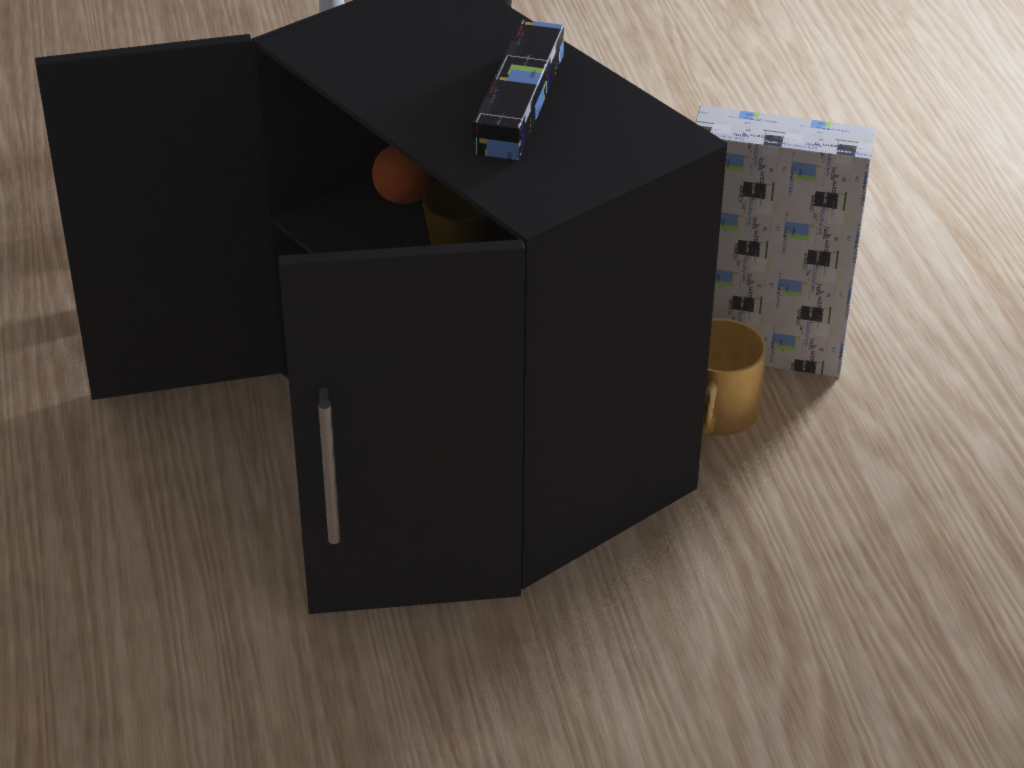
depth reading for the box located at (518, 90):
1.80 m
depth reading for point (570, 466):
1.89 m
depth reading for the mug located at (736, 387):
2.08 m
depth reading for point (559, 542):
1.95 m
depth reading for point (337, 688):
1.85 m
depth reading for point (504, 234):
2.04 m
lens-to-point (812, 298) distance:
2.14 m
